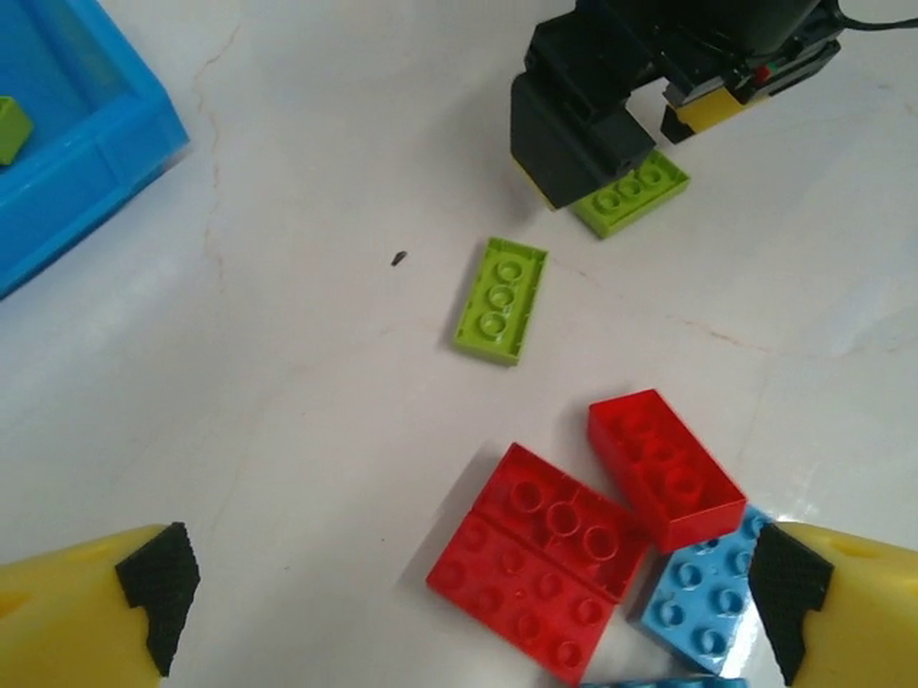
depth of the light blue brick at pixel column 704, row 602
Reply in plain English. Answer: Measured from the camera, the light blue brick at pixel column 704, row 602 is 8.1 in away.
depth of the red brick at pixel column 664, row 466
Reply in plain English. Answer: Measured from the camera, the red brick at pixel column 664, row 466 is 8.5 in away.
depth of the flat red plate at pixel column 554, row 561
Reply in plain English. Answer: Measured from the camera, the flat red plate at pixel column 554, row 561 is 8.2 in away.
depth of the thin lime brick at pixel column 501, row 298
Reply in plain English. Answer: Measured from the camera, the thin lime brick at pixel column 501, row 298 is 10.9 in away.
Measure the width of the flat red plate at pixel column 554, row 561 from the image. Reply in plain English. Answer: The flat red plate at pixel column 554, row 561 is roughly 1.2 in across.
Actual length of the red brick at pixel column 664, row 466, please. Reply in plain English. Answer: The maximum extent of the red brick at pixel column 664, row 466 is roughly 2.6 in.
